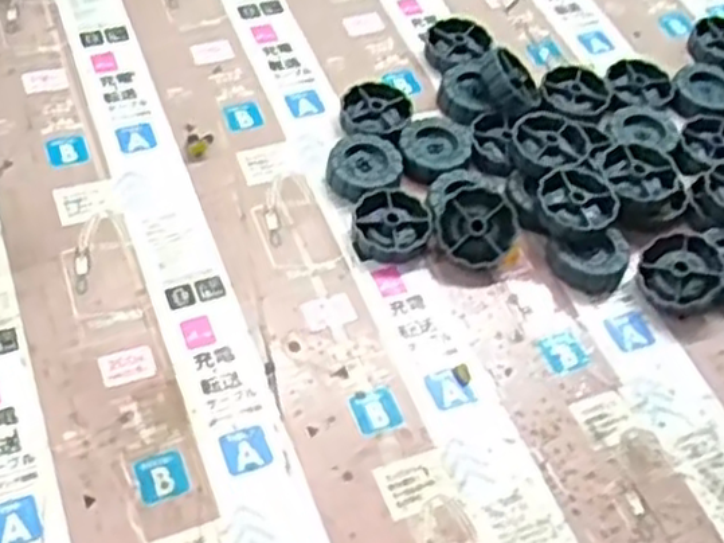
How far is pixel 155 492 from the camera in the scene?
365mm

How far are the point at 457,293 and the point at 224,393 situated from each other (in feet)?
0.404

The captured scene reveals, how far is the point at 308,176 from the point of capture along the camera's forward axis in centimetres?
47.3

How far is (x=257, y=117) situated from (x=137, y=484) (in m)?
0.219

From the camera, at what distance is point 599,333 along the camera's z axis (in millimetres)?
435

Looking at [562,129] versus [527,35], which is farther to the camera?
[527,35]

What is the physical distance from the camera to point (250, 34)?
537 millimetres

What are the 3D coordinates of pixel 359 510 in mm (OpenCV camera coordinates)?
(-1, 98, 371)

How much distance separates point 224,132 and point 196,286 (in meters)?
0.104

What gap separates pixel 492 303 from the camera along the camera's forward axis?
0.437m

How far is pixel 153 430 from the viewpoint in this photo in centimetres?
38.0

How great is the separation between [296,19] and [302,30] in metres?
0.011

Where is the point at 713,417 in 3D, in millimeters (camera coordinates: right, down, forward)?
(158, 65, 412)

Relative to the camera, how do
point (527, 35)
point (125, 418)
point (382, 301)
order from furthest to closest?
1. point (527, 35)
2. point (382, 301)
3. point (125, 418)

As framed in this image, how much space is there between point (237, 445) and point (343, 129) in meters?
0.191

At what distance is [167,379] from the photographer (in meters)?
0.395

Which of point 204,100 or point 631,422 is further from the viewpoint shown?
point 204,100

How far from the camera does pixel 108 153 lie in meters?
0.469

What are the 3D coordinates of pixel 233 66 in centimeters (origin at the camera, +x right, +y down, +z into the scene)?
(-7.4, -11.8, 51.8)

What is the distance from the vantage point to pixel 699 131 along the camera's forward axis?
1.656 feet

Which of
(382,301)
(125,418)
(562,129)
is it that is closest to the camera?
(125,418)

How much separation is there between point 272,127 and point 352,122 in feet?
0.147

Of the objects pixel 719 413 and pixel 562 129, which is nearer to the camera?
pixel 719 413
